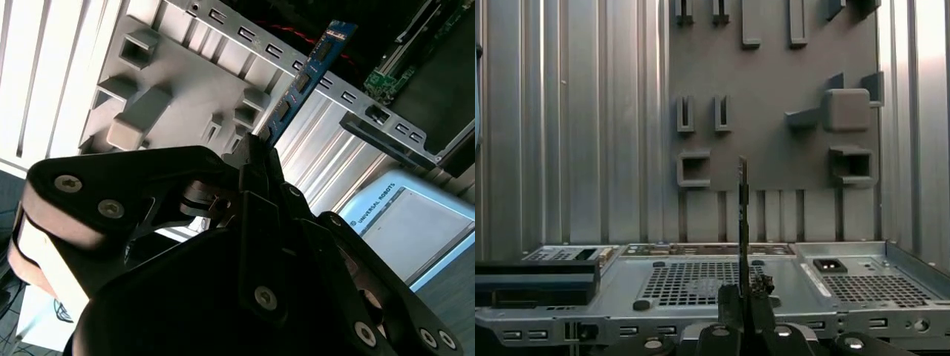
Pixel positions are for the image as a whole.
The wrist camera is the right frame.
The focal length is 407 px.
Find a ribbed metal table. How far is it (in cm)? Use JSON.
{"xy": [576, 89], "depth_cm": 40.6}
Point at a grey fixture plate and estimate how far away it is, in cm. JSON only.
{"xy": [774, 80], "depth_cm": 40.3}
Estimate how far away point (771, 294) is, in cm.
26.8
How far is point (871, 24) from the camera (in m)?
0.41
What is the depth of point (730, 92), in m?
0.40
